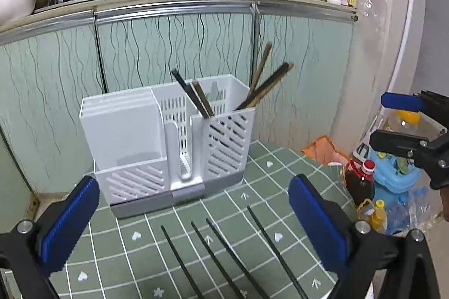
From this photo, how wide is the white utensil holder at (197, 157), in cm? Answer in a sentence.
The span of the white utensil holder at (197, 157) from edge to edge is 23.7 cm.
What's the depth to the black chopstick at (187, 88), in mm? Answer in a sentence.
The camera is separated from the black chopstick at (187, 88) by 237 mm.
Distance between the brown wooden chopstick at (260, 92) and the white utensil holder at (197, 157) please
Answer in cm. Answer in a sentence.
The segment joining the brown wooden chopstick at (260, 92) and the white utensil holder at (197, 157) has a length of 13.0 cm.
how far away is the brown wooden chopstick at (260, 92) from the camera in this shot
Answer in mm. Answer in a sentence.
The brown wooden chopstick at (260, 92) has a depth from the camera of 308 mm.
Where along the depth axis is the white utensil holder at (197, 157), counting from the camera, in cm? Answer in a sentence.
Measured from the camera, the white utensil holder at (197, 157) is 33.9 cm away.
